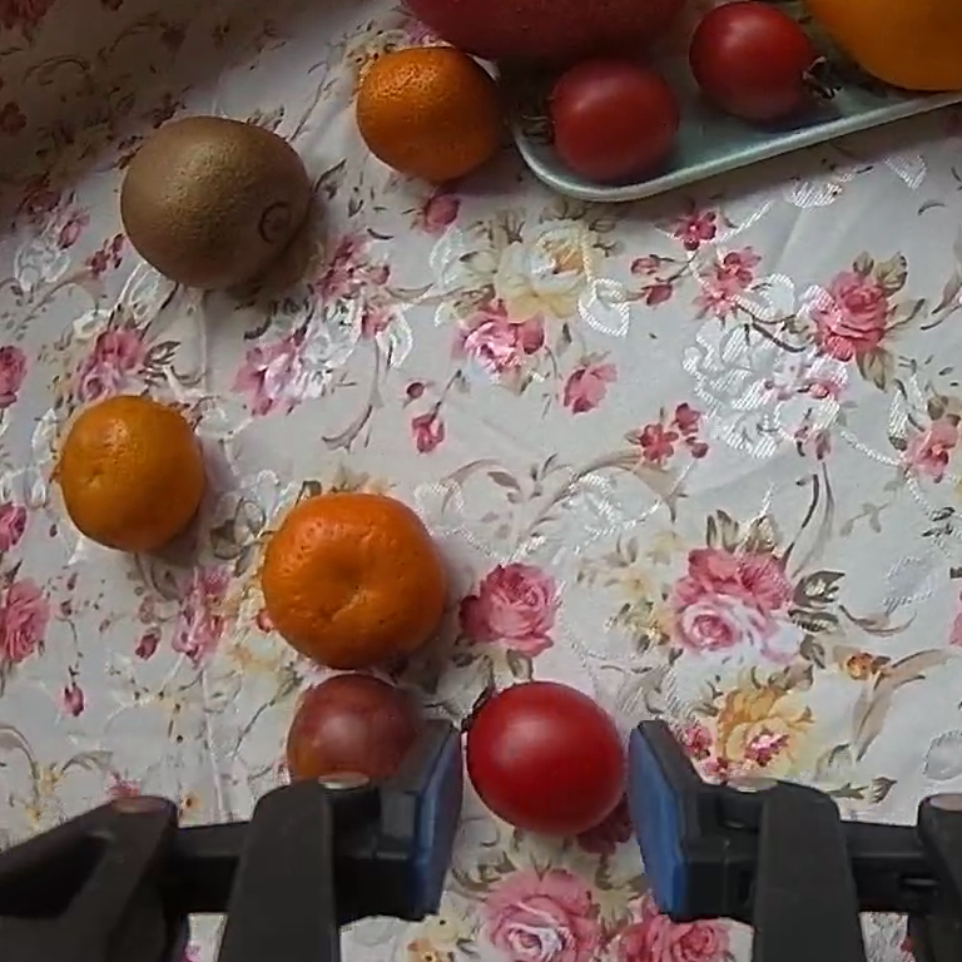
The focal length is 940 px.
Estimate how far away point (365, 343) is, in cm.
25.5
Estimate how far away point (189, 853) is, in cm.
8.5
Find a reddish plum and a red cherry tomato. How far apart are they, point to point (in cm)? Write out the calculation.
Reddish plum: at (352, 728), depth ≈ 20.4 cm
Red cherry tomato: at (546, 755), depth ≈ 19.5 cm
Offset in the image plane ≈ 4.4 cm
Depth offset = 20.4 − 19.5 = 0.9 cm
Distance = √(offset in the image plane² + depth offset²) = √(4.4² + 0.9²) = 4.5 cm
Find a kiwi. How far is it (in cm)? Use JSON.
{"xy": [214, 202], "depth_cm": 23.2}
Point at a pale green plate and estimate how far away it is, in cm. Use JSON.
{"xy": [891, 105], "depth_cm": 22.2}
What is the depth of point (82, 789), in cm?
24.8
